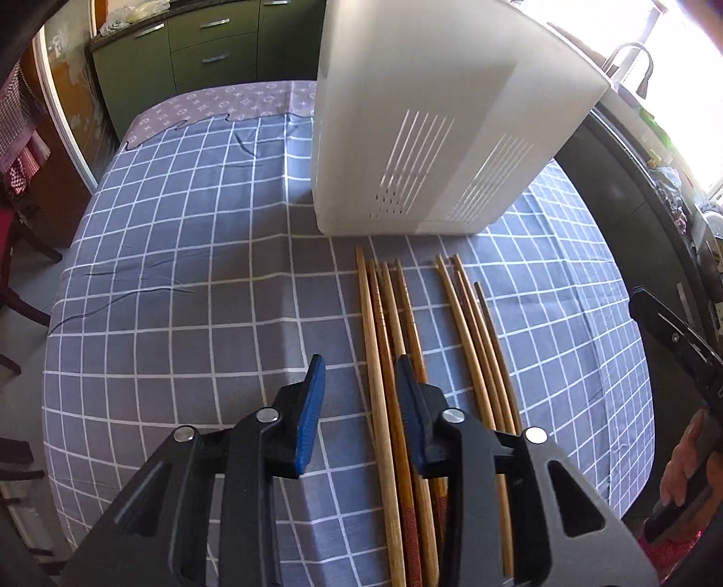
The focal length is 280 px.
> What is the Euclidean distance between the chopsticks seen at [388, 361] and the surface at [451, 414], in cm? Leave out the unit.
7
> Between the surface at [265, 108] and the surface at [478, 190], what's the distance, in cm? Leave out the unit.
23
> What depth does the camera see the surface at [451, 414] at, in cm? Leave out the unit.
8
> What's the distance to the surface at [478, 190] from the camera position, in cm? Leave out the unit.
15
> What's the depth of the chopsticks seen at [388, 361] in this frame, in cm? Leave out the unit.
15
> How far off is the surface at [432, 152] from whoever took this picture, in cm? Leave out the unit.
12
> Camera distance of the surface at [265, 108], in cm? Leave out the unit.
23
> Determine the distance from the surface at [279, 521] to the surface at [432, 152]. Measure in cm. Leave out the unit.
20
